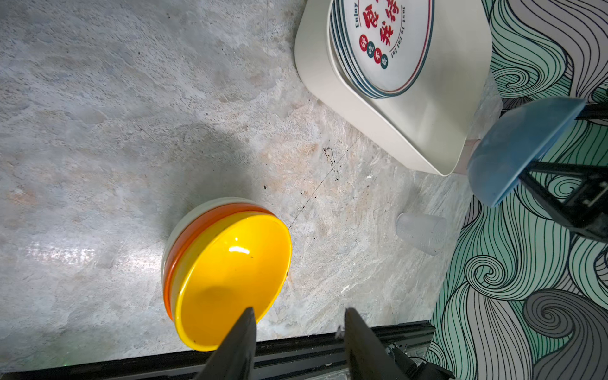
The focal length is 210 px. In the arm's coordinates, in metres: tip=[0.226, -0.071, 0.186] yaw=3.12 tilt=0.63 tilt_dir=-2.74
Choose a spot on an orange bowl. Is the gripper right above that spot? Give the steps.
Orange bowl: pixel (197, 223)
Going straight down, the gripper lands at: (207, 212)
Gap right in the picture ≈ -0.022 m
Gap up in the picture ≈ 0.017 m, ignoring height (the point only appears below the landing spot because of the viewpoint)
Picture right, in the arm's axes = (cos(yaw), sin(yaw)) = (cos(3.12), sin(3.12)) = (-1.000, 0.022)
Picture up, in the arm's axes = (-sin(yaw), cos(yaw)) = (-0.022, -1.000)
Move = gap right × picture right + gap up × picture up = -0.022 × (-1.000, 0.022) + 0.017 × (-0.022, -1.000) = (0.022, -0.017) m
Target = tip + move = (0.226, -0.071) + (0.022, -0.017) = (0.248, -0.088) m
Length of the move = √(0.022² + (-0.017)²) = 0.028 m
Lined up (within 0.02 m)? 0.028 ≥ 0.02, so no
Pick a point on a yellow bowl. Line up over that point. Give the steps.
Yellow bowl: pixel (226, 273)
Going straight down, the gripper lands at: (207, 212)
Gap right in the picture ≈ 0.003 m
Gap up in the picture ≈ -0.047 m
Picture right, in the arm's axes = (cos(yaw), sin(yaw)) = (cos(3.12), sin(3.12)) = (-1.000, 0.022)
Picture up, in the arm's axes = (-sin(yaw), cos(yaw)) = (-0.022, -1.000)
Move = gap right × picture right + gap up × picture up = 0.003 × (-1.000, 0.022) + (-0.047) × (-0.022, -1.000) = (-0.002, 0.047) m
Target = tip + move = (0.226, -0.071) + (-0.002, 0.047) = (0.224, -0.024) m
Length of the move = √((-0.002)² + 0.047²) = 0.047 m
Lined up already (within 0.02 m)? 0.047 ≥ 0.02, so no
